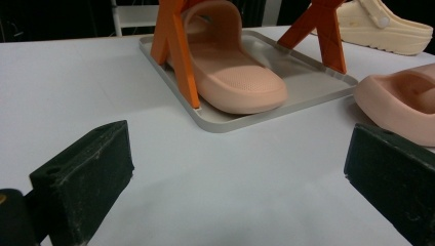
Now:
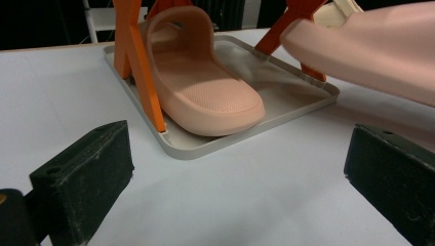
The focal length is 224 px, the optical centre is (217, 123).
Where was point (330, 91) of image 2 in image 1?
[350, 83]
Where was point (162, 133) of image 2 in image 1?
[196, 109]
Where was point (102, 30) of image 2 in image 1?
[126, 26]
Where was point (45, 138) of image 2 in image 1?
[97, 110]
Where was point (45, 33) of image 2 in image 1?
[75, 29]
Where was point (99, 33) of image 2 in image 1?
[123, 29]
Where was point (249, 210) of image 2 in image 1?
[273, 175]
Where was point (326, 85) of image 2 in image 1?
[346, 77]
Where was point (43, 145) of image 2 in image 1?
[96, 115]
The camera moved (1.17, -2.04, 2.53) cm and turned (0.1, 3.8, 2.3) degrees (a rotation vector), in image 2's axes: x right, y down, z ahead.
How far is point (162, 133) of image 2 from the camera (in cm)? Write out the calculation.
Match in image 1: (196, 109)
Lens distortion: small
With the camera's turn undone = (196, 109) rotated by (-0.1, -3.8, -2.3) degrees = (180, 110)
Parallax in y = 110 - 133 = -23 px
Pixels from centre = 110 - 123 = -13 px
Depth = (focal length × move down - pixels from centre × move ahead) / parallax = (224 × (-2.04) - (-13) × 2.53) / (-23) = (-456.96 - (-32.89)) / (-23) = -424.07 / (-23) = 18.4 cm
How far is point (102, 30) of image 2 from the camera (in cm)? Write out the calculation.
Match in image 1: (126, 26)
Lens distortion: small
With the camera's turn undone = (126, 26) rotated by (-0.1, -3.8, -2.3) degrees = (104, 28)
Parallax in x = 104 - 102 = 2 px, too small to triangulate
Depth by eye ≈ 163.3 cm
